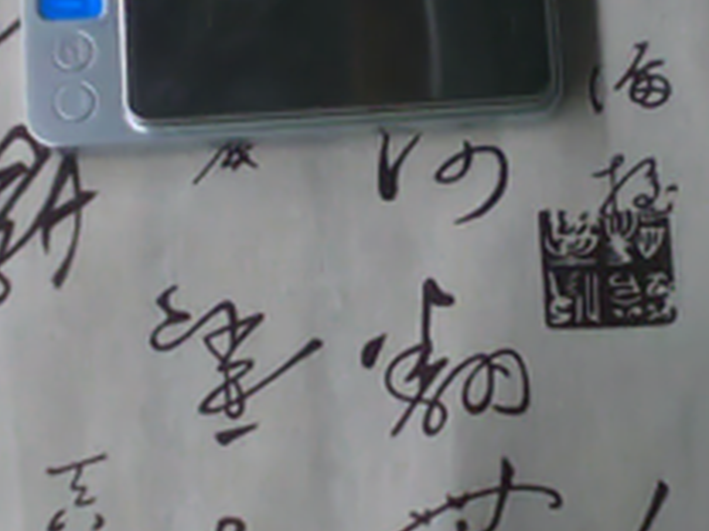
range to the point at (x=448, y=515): 0.344 m
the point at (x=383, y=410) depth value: 0.349 m
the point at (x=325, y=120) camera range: 0.354 m
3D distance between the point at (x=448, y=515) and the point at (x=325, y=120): 0.094 m
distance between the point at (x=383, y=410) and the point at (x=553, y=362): 0.041 m
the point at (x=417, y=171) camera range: 0.360 m
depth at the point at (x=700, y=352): 0.348 m
